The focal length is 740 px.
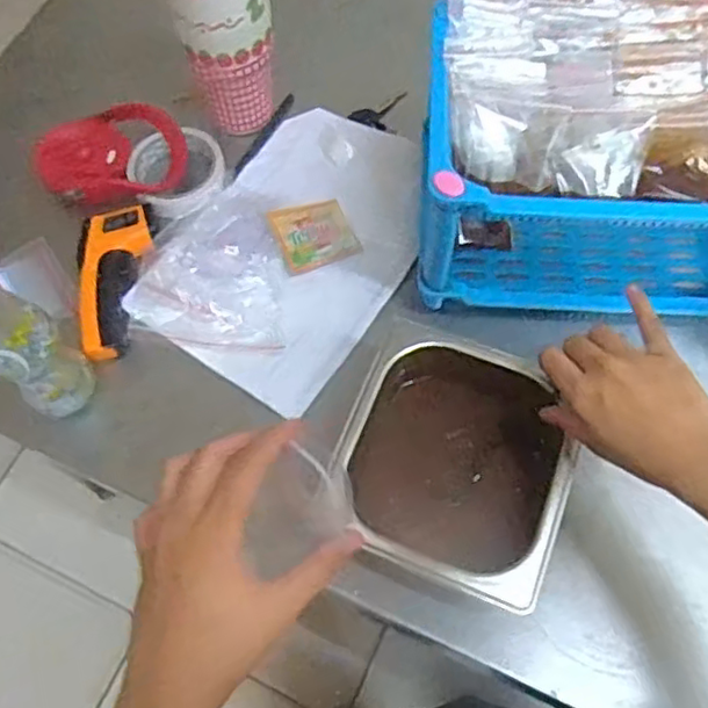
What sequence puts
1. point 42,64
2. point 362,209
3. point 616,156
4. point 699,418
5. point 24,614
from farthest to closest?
point 24,614
point 42,64
point 362,209
point 616,156
point 699,418

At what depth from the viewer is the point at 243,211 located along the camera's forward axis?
2.317ft

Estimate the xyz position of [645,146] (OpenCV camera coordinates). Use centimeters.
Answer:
(21.6, -15.4, 55.0)

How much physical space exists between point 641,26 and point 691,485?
0.373 m

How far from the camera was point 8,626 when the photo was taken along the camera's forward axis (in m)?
1.485

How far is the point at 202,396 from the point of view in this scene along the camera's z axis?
67.1 cm

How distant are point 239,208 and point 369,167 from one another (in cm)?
14.0

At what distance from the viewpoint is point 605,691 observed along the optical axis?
573 mm

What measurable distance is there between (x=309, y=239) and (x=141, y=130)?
20.8 cm

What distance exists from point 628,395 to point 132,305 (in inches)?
17.47

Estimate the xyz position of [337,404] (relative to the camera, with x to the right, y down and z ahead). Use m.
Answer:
(-0.015, 0.043, 0.632)

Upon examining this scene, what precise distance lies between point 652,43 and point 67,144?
0.539 m

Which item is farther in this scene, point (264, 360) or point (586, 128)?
point (264, 360)

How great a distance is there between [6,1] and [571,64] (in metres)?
1.995

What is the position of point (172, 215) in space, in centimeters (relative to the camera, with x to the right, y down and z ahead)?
(-17.4, -13.3, 70.6)

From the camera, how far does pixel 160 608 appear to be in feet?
1.171

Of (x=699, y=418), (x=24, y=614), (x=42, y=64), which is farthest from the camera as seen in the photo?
(x=24, y=614)

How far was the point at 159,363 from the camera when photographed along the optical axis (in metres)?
0.679

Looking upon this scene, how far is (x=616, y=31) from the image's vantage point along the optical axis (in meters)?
0.591

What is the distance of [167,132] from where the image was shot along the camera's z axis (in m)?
0.751

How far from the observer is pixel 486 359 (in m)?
0.577

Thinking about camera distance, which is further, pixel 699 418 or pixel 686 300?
pixel 686 300
